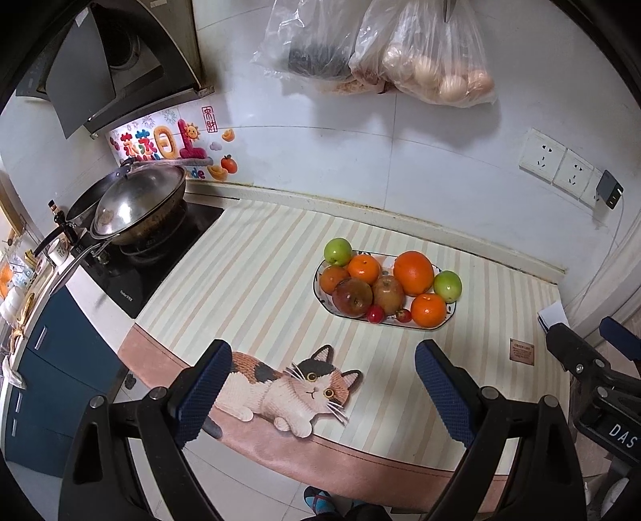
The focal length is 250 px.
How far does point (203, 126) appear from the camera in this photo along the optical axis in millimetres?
538

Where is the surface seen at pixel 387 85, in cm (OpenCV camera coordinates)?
(10.1, -29.1, 29.2)

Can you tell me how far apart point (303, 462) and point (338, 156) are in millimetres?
580

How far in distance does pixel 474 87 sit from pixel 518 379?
0.505 metres

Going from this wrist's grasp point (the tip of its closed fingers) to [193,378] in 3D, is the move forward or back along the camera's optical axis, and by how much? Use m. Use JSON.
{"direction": "back", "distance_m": 0.052}

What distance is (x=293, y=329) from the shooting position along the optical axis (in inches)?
17.01

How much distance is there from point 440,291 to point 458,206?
20.9 cm

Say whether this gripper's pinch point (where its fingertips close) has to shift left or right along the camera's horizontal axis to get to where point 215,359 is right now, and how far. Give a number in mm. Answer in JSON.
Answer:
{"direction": "left", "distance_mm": 45}

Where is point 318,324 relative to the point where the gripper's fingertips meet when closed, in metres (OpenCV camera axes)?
(-0.007, 0.060, 0.304)

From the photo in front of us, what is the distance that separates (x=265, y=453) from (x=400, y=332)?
1.014ft

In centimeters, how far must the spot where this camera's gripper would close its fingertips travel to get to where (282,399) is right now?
28.5

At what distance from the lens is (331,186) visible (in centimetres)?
57.0

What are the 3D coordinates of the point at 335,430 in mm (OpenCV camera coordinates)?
(20, 240, 318)

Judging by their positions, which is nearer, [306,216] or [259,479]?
[306,216]

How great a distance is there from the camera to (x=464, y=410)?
6.4 cm

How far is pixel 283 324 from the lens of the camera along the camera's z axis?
43.8cm

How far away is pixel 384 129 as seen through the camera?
410mm

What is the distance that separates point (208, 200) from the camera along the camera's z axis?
2.329 feet

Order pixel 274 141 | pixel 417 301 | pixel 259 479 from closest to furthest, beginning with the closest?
pixel 417 301
pixel 274 141
pixel 259 479

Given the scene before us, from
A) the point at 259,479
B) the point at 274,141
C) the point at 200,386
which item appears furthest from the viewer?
the point at 259,479

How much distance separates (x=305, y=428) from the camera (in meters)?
0.321

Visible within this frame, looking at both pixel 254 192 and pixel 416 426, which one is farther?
pixel 254 192

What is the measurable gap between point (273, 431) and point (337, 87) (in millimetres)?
570

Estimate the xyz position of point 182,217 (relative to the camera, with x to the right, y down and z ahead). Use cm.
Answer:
(-37.7, -14.8, 57.3)

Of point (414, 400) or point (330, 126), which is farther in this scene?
point (330, 126)

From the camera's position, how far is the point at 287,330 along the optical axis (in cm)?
43.1

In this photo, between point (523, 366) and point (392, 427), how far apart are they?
0.297 m
